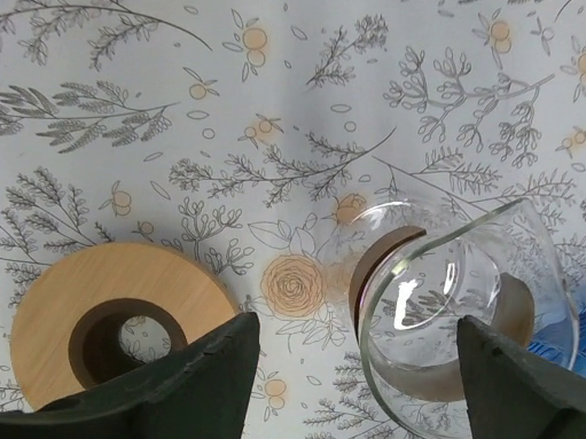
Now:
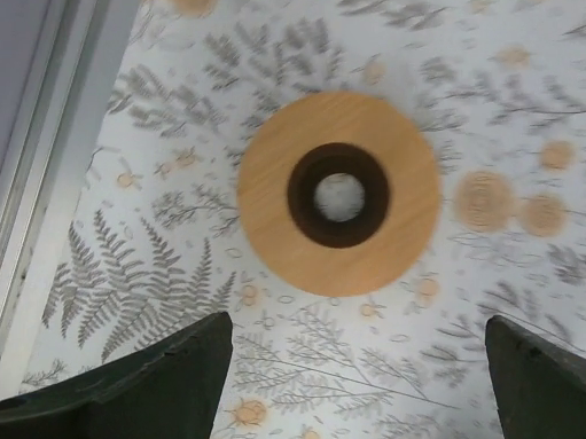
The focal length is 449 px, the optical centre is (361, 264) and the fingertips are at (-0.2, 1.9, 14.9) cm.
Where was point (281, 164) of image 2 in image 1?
[56, 344]
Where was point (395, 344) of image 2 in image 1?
out of view
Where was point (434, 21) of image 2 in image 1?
[161, 123]
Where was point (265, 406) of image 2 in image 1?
out of view
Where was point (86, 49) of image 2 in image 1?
out of view
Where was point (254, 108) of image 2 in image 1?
[14, 284]
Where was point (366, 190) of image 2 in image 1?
[164, 327]
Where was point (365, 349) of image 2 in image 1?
out of view
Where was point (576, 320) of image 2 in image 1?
[437, 356]
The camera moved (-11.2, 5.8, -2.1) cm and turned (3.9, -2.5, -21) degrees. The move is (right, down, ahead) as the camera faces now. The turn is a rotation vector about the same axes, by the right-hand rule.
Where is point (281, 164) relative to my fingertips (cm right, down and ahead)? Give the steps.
Same point in image 1: (56, 344)
Lens distortion: small
With the camera's turn undone = (56, 344) rotated by (-3.9, 2.5, 21) degrees = (68, 263)
Disparity in x = 68 - 281 = -213 px
Pixels from centre = 68 - 361 = -293 px
Depth = (focal length * move right - pixels from centre * move ahead) / disparity = (449 * (-11.2) - (-293) * (-2.1)) / (-213) = (-5028.8 - 615.3) / (-213) = -5644.1 / (-213) = 26.5 cm
Right of the camera = (x - centre x) * depth / focal length = (281 - 361) * 26.5 / 449 = -4.7 cm
Down from the camera = (y - centre y) * depth / focal length = (164 - 264) * 26.5 / 449 = -5.9 cm
Offset = (right, down, depth) - fingertips = (-4.7, -5.9, 26.5) - (-0.2, 1.9, 14.9) = (-4.5, -7.8, 11.6) cm
Would closing now pinch that exact spot? no
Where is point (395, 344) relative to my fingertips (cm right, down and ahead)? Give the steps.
Same point in image 1: out of view, so can't triangulate
Depth ≈ 30.0 cm
Right of the camera = (x - centre x) * depth / focal length = (395 - 361) * 30.0 / 449 = 2.3 cm
Down from the camera = (y - centre y) * depth / focal length = (344 - 264) * 30.0 / 449 = 5.3 cm
Offset = (right, down, depth) - fingertips = (2.3, 5.3, 30.0) - (-0.2, 1.9, 14.9) = (2.5, 3.4, 15.1) cm
Would closing now pinch that exact spot? no
